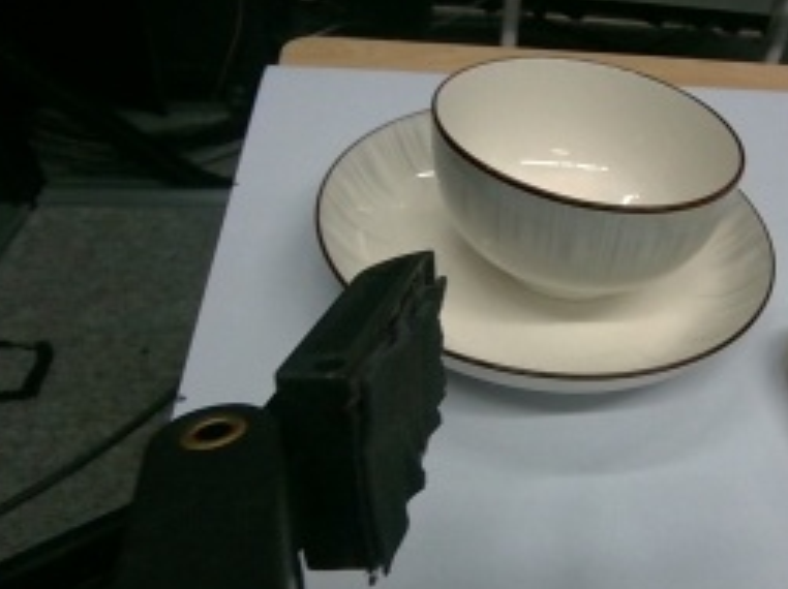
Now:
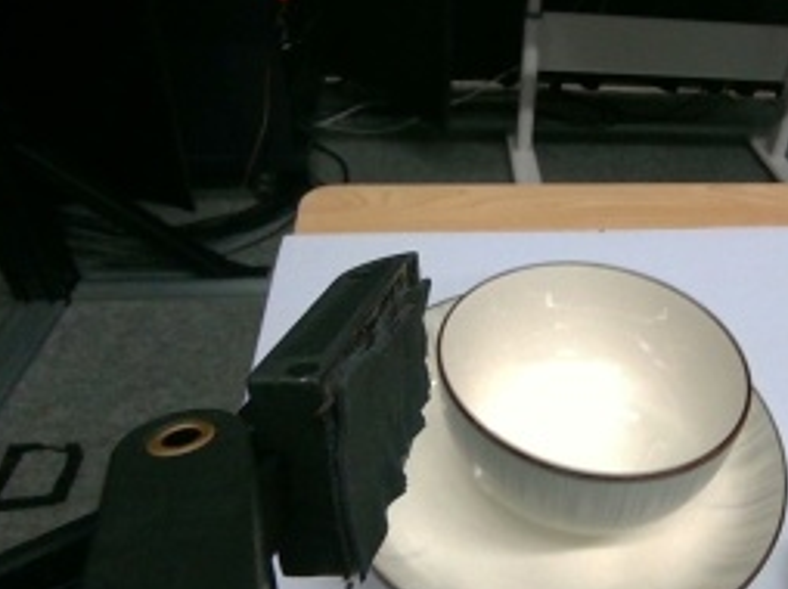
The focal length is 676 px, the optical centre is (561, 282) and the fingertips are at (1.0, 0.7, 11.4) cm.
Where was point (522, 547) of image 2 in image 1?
[514, 317]
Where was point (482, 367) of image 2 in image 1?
[477, 126]
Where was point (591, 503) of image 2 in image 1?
[585, 241]
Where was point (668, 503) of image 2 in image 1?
[659, 256]
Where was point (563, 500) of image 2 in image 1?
[558, 237]
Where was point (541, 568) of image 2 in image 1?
[533, 337]
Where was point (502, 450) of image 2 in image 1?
[499, 180]
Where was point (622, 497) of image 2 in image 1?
[616, 234]
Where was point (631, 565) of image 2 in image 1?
[619, 339]
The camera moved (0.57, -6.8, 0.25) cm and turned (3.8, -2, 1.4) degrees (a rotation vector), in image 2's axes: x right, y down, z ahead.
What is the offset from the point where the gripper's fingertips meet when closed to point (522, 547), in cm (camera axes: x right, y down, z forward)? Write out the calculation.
Same point in image 1: (514, 317)
Lens distortion: small
With the camera's turn undone = (514, 317) rotated by (-3.8, 2, -1.4) degrees = (539, 363)
Disparity in y = 363 - 547 = -184 px
Pixels from centre = 363 - 282 = 81 px
Depth = (focal length * move down - pixels from centre * move ahead) / disparity = (676 * (-6.8) - 81 * 0.25) / (-184) = (-4596.8 - 20.25) / (-184) = -4617.05 / (-184) = 25.1 cm
Right of the camera = (x - centre x) * depth / focal length = (522 - 561) * 25.1 / 676 = -1.4 cm
Down from the camera = (y - centre y) * depth / focal length = (547 - 282) * 25.1 / 676 = 9.8 cm
Offset = (right, down, depth) - fingertips = (-1.4, 9.8, 25.1) - (1.0, 0.7, 11.4) = (-2.4, 9.1, 13.7) cm
Between the fingers? no
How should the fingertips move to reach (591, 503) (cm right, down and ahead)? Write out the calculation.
Same point in image 1: (585, 241)
Lens distortion: small
With the camera's turn undone = (585, 241) rotated by (-3.8, 2, -1.4) degrees = (608, 285)
Disparity in y = 285 - 503 = -218 px
Pixels from centre = 285 - 282 = 3 px
Depth = (focal length * move down - pixels from centre * move ahead) / disparity = (676 * (-6.8) - 3 * 0.25) / (-218) = (-4596.8 - 0.75) / (-218) = -4597.55 / (-218) = 21.1 cm
Right of the camera = (x - centre x) * depth / focal length = (591 - 561) * 21.1 / 676 = 0.9 cm
Down from the camera = (y - centre y) * depth / focal length = (503 - 282) * 21.1 / 676 = 6.9 cm
Offset = (right, down, depth) - fingertips = (0.9, 6.9, 21.1) - (1.0, 0.7, 11.4) = (-0.1, 6.2, 9.7) cm
Between the fingers? no
